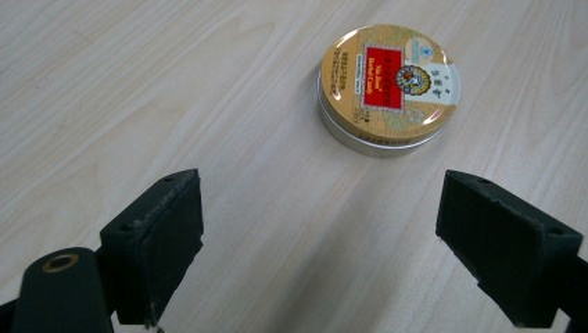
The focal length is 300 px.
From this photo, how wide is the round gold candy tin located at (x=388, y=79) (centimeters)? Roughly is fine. ~7 cm.
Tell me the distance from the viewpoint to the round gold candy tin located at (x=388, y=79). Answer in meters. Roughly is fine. ~0.15 m.
